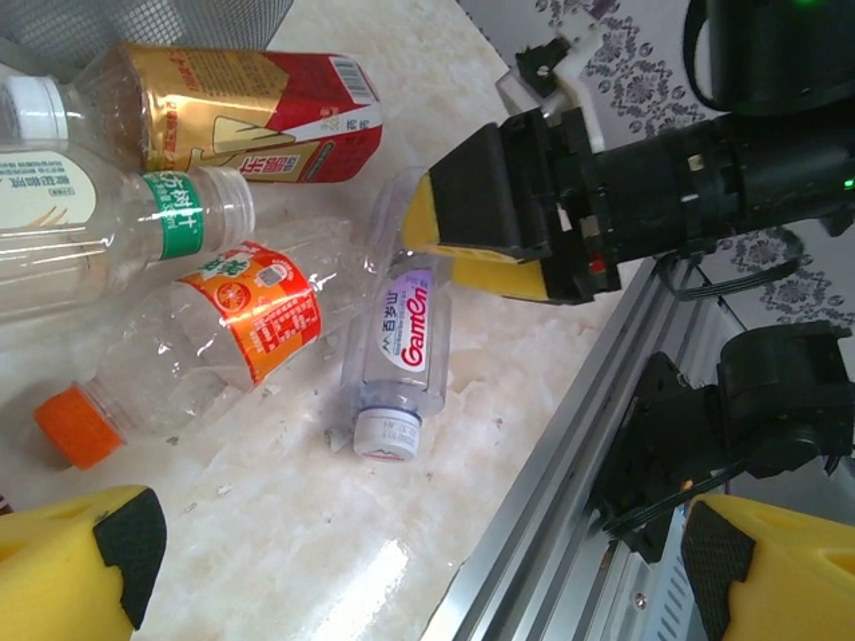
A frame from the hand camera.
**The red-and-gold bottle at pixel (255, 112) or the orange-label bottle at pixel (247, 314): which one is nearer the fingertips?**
orange-label bottle

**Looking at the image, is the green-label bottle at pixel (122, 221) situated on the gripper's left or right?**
left

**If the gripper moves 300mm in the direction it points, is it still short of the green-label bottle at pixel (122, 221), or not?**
no

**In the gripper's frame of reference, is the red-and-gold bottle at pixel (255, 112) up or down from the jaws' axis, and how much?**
up by 53mm

